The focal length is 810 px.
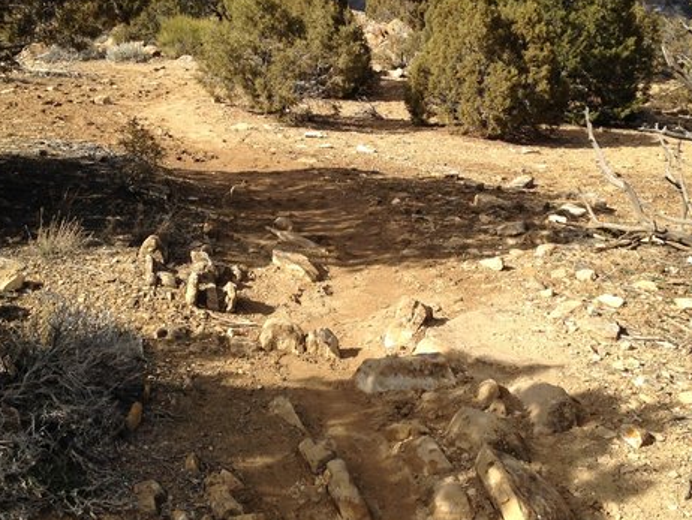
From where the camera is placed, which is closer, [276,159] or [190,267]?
[190,267]

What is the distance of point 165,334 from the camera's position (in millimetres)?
4978

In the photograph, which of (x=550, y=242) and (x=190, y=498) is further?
(x=550, y=242)

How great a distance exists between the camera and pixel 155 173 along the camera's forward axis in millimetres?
8485

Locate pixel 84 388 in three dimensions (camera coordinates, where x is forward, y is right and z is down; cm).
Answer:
(387, -122, 60)

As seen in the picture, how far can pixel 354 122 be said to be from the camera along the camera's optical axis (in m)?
13.4

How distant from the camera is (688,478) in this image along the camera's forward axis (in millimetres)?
3791

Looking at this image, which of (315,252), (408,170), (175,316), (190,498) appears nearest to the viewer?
(190,498)

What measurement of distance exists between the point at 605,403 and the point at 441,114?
9158 mm

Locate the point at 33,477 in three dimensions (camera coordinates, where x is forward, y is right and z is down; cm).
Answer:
(346, -129, 90)

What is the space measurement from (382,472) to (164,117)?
9629 millimetres

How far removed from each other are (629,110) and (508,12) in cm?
325

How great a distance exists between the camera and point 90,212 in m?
6.84

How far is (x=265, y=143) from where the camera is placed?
11.3 meters

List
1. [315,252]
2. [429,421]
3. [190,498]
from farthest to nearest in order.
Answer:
[315,252]
[429,421]
[190,498]

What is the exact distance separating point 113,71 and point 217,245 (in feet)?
36.2

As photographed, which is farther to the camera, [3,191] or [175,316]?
[3,191]

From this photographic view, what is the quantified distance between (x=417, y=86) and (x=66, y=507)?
1071 centimetres

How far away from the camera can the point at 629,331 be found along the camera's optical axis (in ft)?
16.9

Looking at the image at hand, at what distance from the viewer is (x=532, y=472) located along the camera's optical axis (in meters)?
3.77

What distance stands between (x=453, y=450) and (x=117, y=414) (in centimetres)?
163

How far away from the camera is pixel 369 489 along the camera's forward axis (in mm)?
3849

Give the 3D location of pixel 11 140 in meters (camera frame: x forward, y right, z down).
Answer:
(9.27, -3.79, -1.37)
